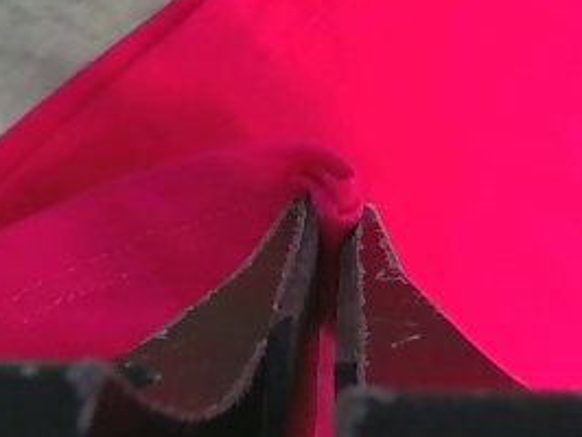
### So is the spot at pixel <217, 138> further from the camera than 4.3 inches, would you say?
yes

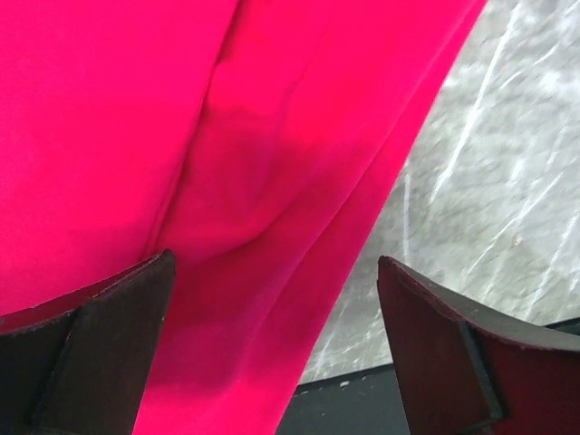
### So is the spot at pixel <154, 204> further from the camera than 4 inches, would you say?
yes

